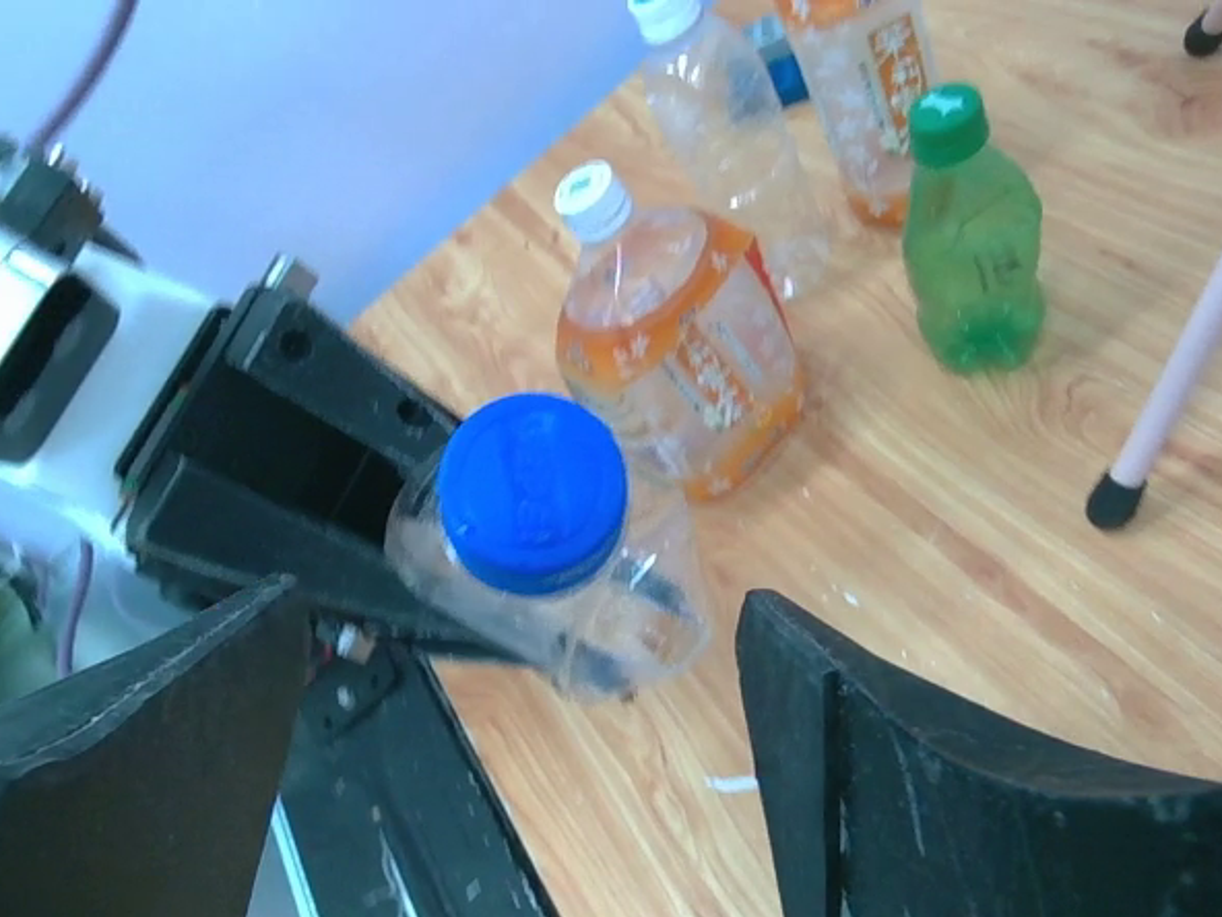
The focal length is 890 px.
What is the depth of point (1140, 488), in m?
0.381
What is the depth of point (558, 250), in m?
0.709
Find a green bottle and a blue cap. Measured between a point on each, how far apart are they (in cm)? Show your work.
Green bottle: at (973, 222), depth: about 39.2 cm
Blue cap: at (529, 480), depth: about 13.2 cm
Difference in the image plane: about 22.4 cm
Depth difference = 39.2 - 13.2 = 26.0 cm
Distance = sqrt(difference in the image plane^2 + depth difference^2) = sqrt(22.4^2 + 26.0^2) = 34.3 cm
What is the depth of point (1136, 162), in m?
0.494
